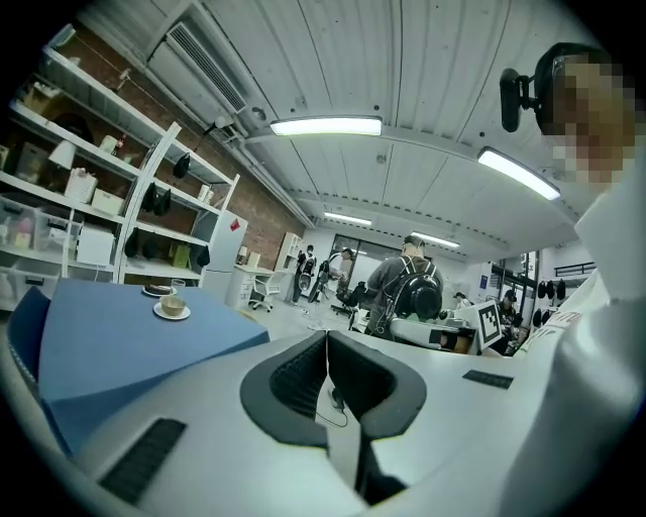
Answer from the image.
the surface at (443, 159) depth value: 143 cm.
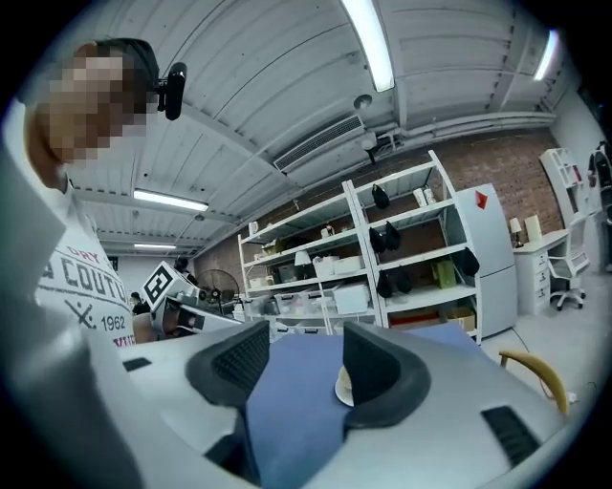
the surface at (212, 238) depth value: 420 cm.
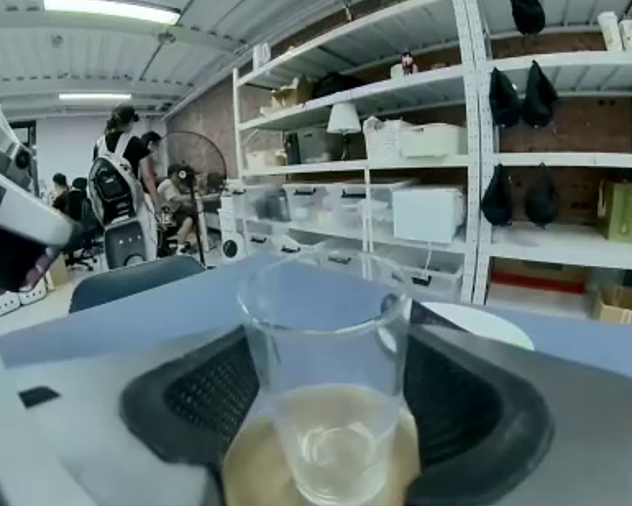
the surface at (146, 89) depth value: 334 cm.
